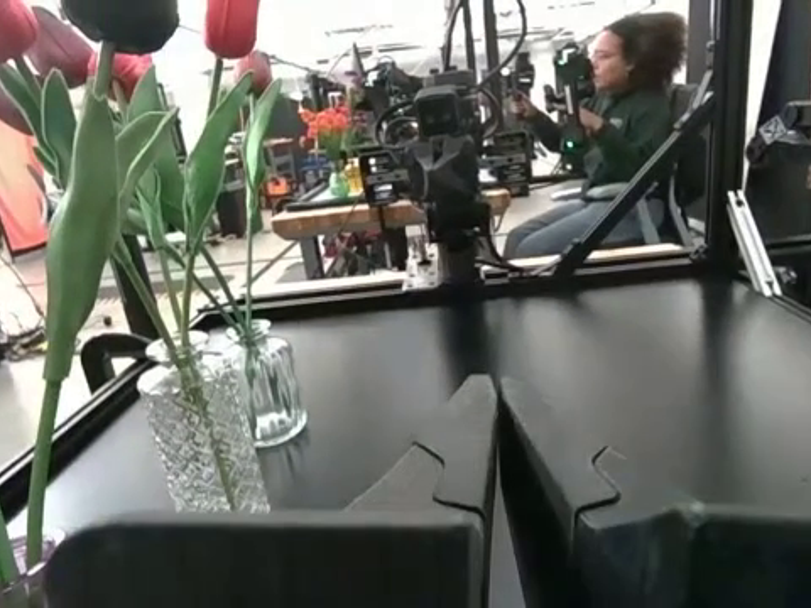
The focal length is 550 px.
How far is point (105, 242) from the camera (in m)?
0.18
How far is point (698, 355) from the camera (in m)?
0.53
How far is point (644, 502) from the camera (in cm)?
5.9
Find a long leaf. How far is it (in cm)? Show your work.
Pixel: (203, 169)
Edge pixels: (187, 234), (226, 95)
Size in pixels = √((226 - 187)² + (234 - 95)²) = 144 px
Physical size ≈ 7.8 cm
Distance from the camera = focal length · physical size / size in pixels = 550 · 7.8 / 144 = 29.8 cm
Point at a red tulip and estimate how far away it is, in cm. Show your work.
Pixel: (227, 48)
Edge pixels: (205, 29), (255, 29)
Size in pixels = 255 - 205 = 50 px
Physical size ≈ 2.4 cm
Distance from the camera = focal length · physical size / size in pixels = 550 · 2.4 / 50 = 26.4 cm
